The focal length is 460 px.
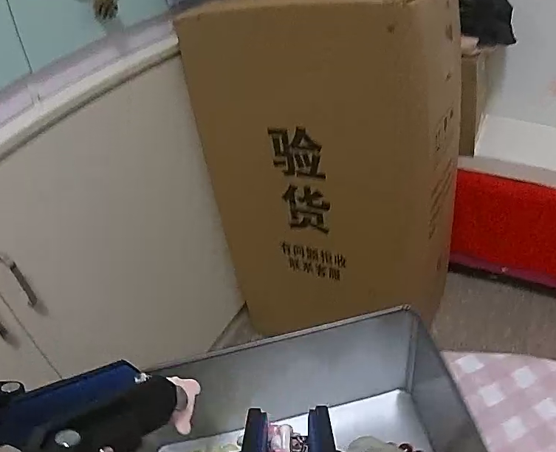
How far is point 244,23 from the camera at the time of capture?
0.694 metres

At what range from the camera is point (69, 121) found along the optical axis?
653 mm

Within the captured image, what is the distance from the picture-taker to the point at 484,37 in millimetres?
959

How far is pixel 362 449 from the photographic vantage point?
192mm

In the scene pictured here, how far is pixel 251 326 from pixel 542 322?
31.66 inches

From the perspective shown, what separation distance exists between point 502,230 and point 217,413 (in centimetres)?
104.9

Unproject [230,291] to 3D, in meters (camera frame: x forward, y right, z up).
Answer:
(1.129, -0.120, -0.162)

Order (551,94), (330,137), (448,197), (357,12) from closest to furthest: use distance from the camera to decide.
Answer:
(357,12), (330,137), (448,197), (551,94)

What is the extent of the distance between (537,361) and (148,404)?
21.6 centimetres

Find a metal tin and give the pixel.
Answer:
(424, 374)

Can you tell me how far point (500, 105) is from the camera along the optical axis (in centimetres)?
123.6

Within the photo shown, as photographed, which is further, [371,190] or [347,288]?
[347,288]

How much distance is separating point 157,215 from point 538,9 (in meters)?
1.120

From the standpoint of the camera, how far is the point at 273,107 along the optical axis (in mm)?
773

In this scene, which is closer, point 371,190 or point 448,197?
point 371,190

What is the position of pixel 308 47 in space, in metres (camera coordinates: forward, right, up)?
(0.669, 0.044, 0.278)

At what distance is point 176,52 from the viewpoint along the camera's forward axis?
2.699ft

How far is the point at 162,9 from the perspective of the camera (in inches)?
34.62

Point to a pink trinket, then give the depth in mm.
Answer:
(281, 448), 213 mm
